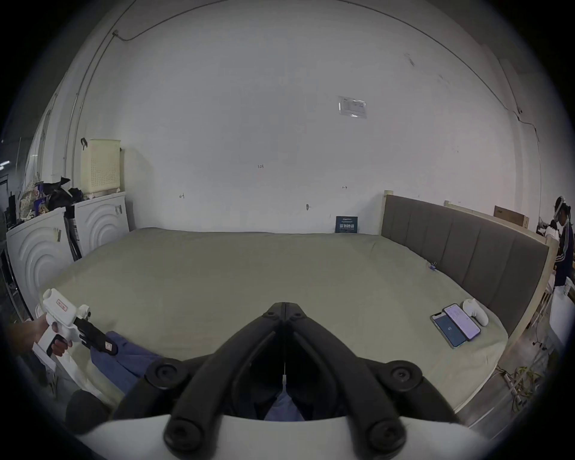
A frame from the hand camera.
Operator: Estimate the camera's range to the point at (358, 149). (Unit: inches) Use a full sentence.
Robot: Measured from the camera, the point at (358, 149) is 43.2 inches away.
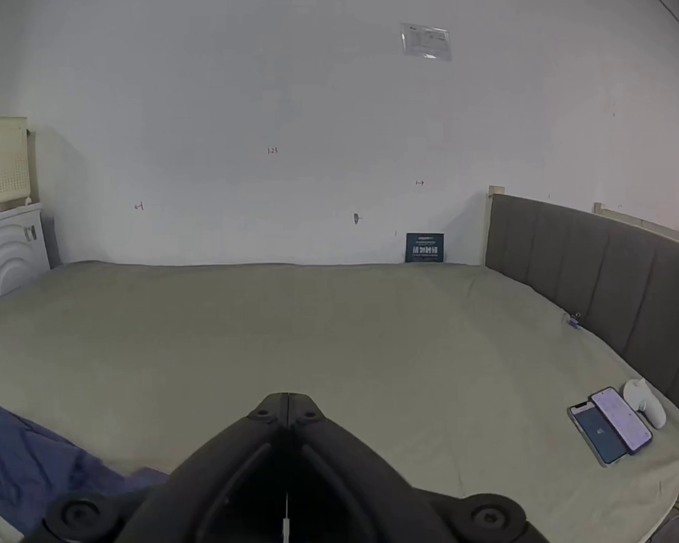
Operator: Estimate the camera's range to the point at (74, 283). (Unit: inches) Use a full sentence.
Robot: Measured from the camera, the point at (74, 283) is 33.6 inches away.
